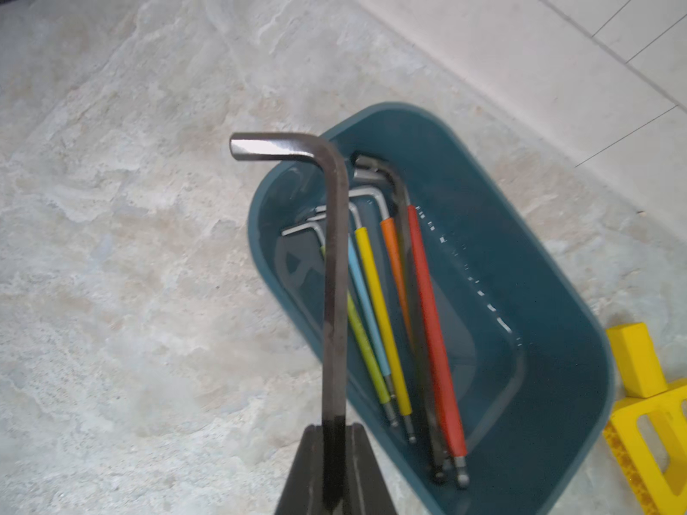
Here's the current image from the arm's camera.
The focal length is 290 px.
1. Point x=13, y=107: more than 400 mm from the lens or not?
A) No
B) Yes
A
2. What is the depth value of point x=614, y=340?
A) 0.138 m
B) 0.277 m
B
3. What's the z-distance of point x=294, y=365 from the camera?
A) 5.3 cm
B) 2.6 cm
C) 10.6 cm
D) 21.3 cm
D
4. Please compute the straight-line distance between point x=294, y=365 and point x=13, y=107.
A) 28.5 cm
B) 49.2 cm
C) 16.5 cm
A
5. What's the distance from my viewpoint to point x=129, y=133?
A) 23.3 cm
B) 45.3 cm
A
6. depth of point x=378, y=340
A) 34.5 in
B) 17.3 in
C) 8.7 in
C
